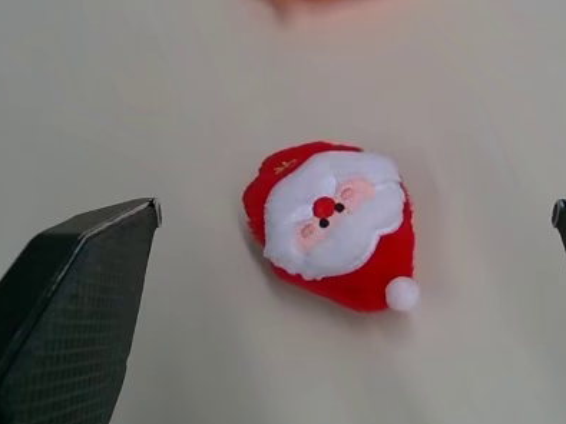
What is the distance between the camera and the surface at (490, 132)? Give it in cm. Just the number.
24.5

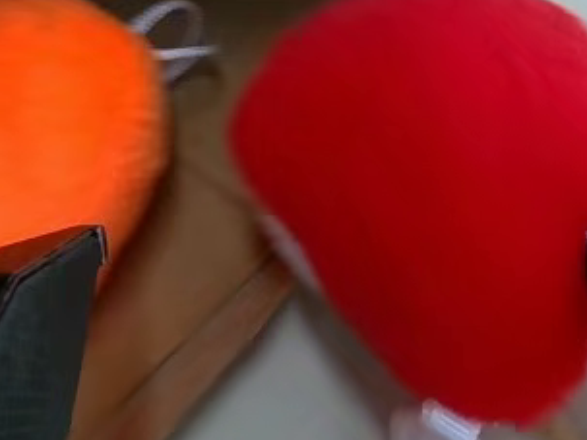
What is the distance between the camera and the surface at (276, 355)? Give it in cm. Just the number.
12.7

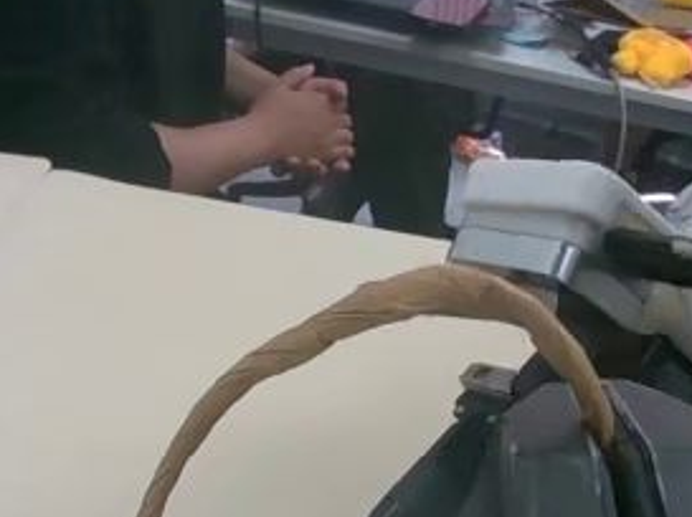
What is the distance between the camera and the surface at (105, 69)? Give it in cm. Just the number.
93.7

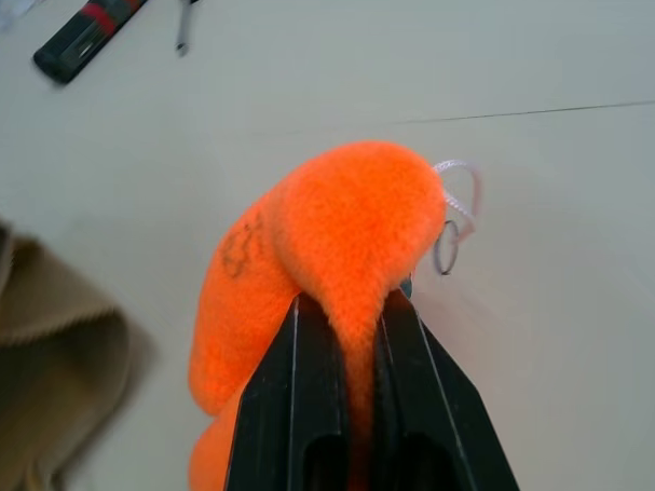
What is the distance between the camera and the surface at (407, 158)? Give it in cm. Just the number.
9.4

